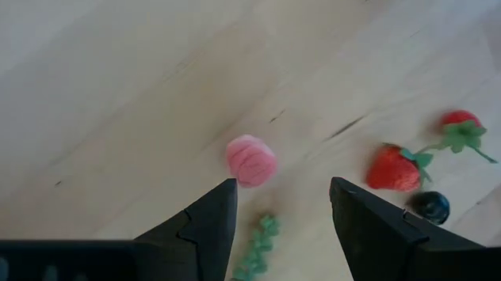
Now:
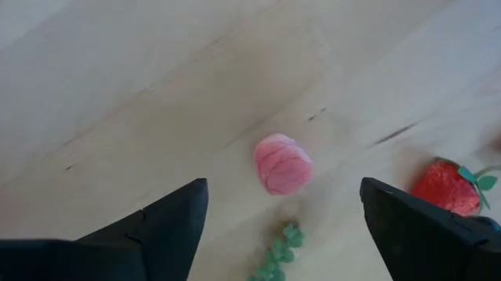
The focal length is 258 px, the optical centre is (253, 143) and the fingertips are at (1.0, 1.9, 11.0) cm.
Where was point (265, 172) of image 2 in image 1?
[236, 168]
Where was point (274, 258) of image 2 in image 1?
[255, 248]
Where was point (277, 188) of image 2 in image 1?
[247, 181]
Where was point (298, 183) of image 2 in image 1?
[265, 175]
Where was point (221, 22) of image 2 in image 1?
[187, 44]
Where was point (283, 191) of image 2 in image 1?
[253, 183]
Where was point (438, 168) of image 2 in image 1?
[386, 152]
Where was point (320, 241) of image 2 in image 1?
[293, 229]
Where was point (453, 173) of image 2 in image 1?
[397, 155]
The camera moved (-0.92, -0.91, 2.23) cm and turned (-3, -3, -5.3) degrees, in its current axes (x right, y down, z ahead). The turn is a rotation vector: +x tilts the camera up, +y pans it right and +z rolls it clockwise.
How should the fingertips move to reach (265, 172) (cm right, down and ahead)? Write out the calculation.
In image 1: (236, 168)
Lens distortion: small
With the camera's turn undone = (236, 168) rotated by (3, 3, 5.3) degrees = (248, 153)
Shift in y = 153 - 172 = -19 px
Pixels from centre = 153 - 143 = 10 px
Depth = (focal length * move down - pixels from centre * move ahead) / shift = (258 * (-0.91) - 10 * 2.23) / (-19) = (-234.78 - 22.3) / (-19) = -257.08 / (-19) = 13.5 cm
Right of the camera = (x - centre x) * depth / focal length = (265 - 253) * 13.5 / 258 = 0.6 cm
Down from the camera = (y - centre y) * depth / focal length = (172 - 143) * 13.5 / 258 = 1.5 cm
Offset = (right, down, depth) - fingertips = (0.6, 1.5, 13.5) - (1.0, 1.9, 11.0) = (-0.4, -0.4, 2.5) cm
Between the fingers? no
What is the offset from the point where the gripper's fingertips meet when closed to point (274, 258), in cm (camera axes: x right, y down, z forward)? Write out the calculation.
In image 1: (255, 248)
Lens distortion: small
With the camera's turn undone = (255, 248) rotated by (3, 3, 5.3) degrees = (259, 233)
Shift in y = 233 - 258 = -25 px
Pixels from centre = 233 - 143 = 90 px
Depth = (focal length * move down - pixels from centre * move ahead) / shift = (258 * (-0.91) - 90 * 2.23) / (-25) = (-234.78 - 200.7) / (-25) = -435.48 / (-25) = 17.4 cm
Right of the camera = (x - centre x) * depth / focal length = (274 - 253) * 17.4 / 258 = 1.4 cm
Down from the camera = (y - centre y) * depth / focal length = (258 - 143) * 17.4 / 258 = 7.8 cm
Offset = (right, down, depth) - fingertips = (1.4, 7.8, 17.4) - (1.0, 1.9, 11.0) = (0.4, 5.9, 6.4) cm
Between the fingers? no
